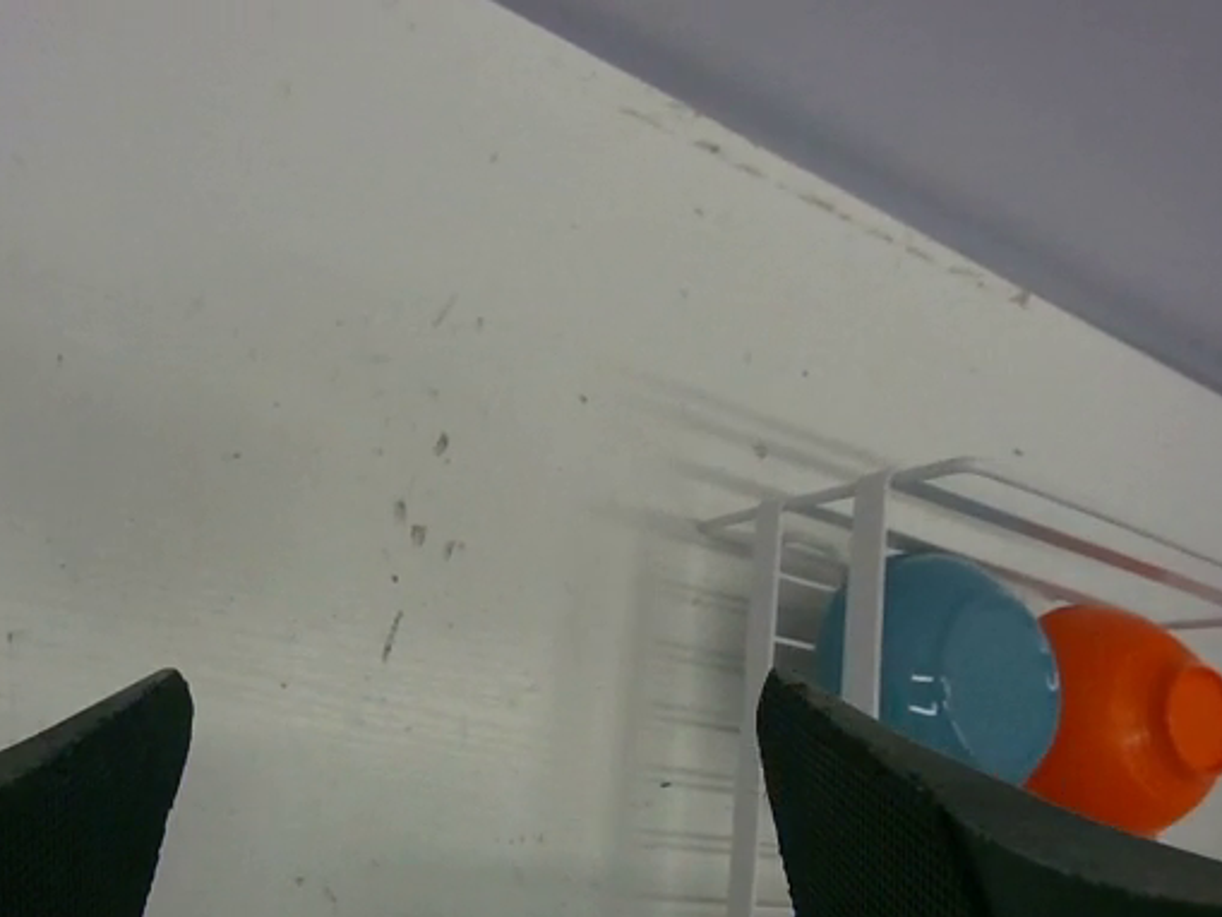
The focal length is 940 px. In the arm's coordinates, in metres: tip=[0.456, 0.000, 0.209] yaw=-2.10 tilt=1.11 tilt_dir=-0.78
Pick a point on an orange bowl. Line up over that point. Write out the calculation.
Orange bowl: at (1148, 738)
Spot straight below the gripper: (232, 763)
Error right in the picture ≈ 0.360 m
Error up in the picture ≈ 0.011 m
Picture right, in the arm's axes = (cos(yaw), sin(yaw)) = (cos(-2.10), sin(-2.10)) = (-0.505, -0.863)
Picture up, in the arm's axes = (-sin(yaw), cos(yaw)) = (0.863, -0.505)
Move = error right × picture right + error up × picture up = 0.360 × (-0.505, -0.863) + 0.011 × (0.863, -0.505) = (-0.172, -0.316) m
Goal = tip + move = (0.456, 0.000) + (-0.172, -0.316) = (0.284, -0.316) m
Length of the move = √((-0.172)² + (-0.316)²) = 0.360 m
Lined up before the move (within 0.02 m)? 0.360 ≥ 0.02, so no
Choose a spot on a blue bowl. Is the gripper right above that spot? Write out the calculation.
Blue bowl: at (966, 673)
Spot straight below the gripper: (232, 763)
Error right in the picture ≈ 0.255 m
Error up in the picture ≈ 0.034 m
Picture right, in the arm's axes = (cos(yaw), sin(yaw)) = (cos(-2.10), sin(-2.10)) = (-0.505, -0.863)
Picture up, in the arm's axes = (-sin(yaw), cos(yaw)) = (0.863, -0.505)
Move = error right × picture right + error up × picture up = 0.255 × (-0.505, -0.863) + 0.034 × (0.863, -0.505) = (-0.099, -0.237) m
Goal = tip + move = (0.456, 0.000) + (-0.099, -0.237) = (0.357, -0.237) m
Length of the move = √((-0.099)² + (-0.237)²) = 0.257 m
Lined up (within 0.02 m)? 0.257 ≥ 0.02, so no
